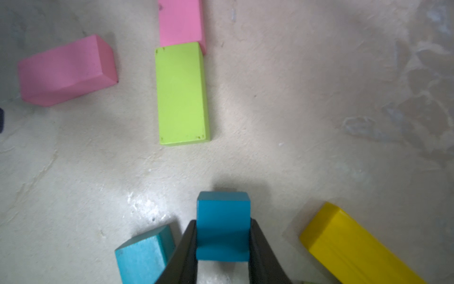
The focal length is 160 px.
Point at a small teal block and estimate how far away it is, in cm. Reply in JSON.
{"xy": [223, 223], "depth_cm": 8.6}
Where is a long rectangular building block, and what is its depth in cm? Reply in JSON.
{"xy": [180, 72], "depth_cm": 10.3}
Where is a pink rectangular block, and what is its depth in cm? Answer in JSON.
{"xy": [71, 70], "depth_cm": 10.9}
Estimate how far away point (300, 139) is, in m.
0.11
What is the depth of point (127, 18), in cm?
12.7
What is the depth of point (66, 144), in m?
0.12
